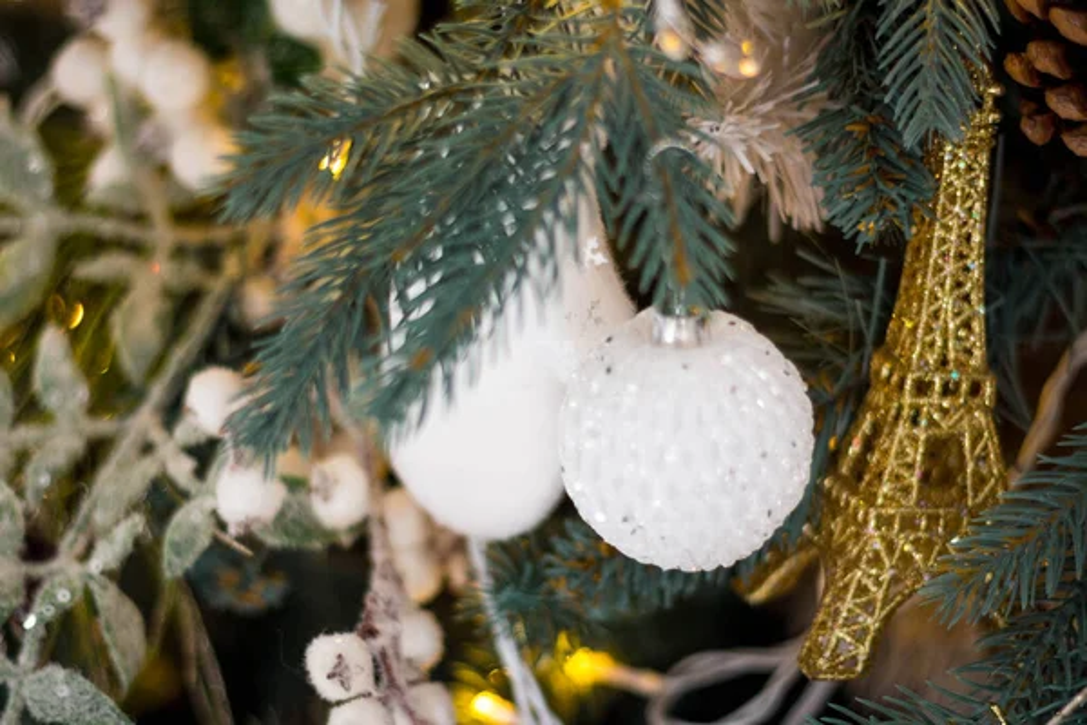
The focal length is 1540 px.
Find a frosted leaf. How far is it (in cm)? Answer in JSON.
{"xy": [120, 628], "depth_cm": 41.2}
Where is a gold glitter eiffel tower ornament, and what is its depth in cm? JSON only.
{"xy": [915, 423], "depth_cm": 35.5}
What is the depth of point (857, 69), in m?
0.337
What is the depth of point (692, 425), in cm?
30.7
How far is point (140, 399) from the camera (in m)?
0.420
